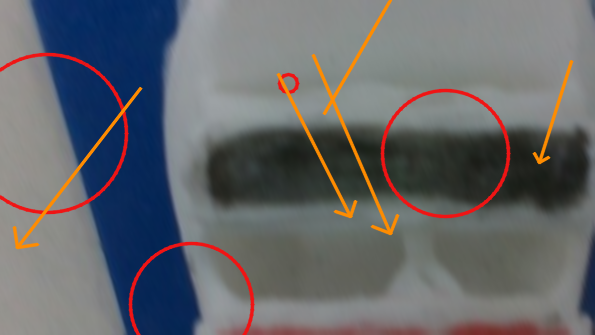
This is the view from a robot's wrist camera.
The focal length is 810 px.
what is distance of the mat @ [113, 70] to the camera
121 mm
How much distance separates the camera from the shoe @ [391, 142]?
87 mm
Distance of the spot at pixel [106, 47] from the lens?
120 mm
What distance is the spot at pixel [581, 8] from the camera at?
90 mm
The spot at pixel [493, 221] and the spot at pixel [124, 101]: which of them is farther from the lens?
The spot at pixel [124, 101]
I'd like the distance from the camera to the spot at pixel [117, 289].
138 mm
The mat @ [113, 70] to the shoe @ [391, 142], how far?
52 mm
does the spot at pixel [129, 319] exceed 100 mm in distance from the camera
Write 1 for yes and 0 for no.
1
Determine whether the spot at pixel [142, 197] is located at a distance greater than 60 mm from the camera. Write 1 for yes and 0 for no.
1
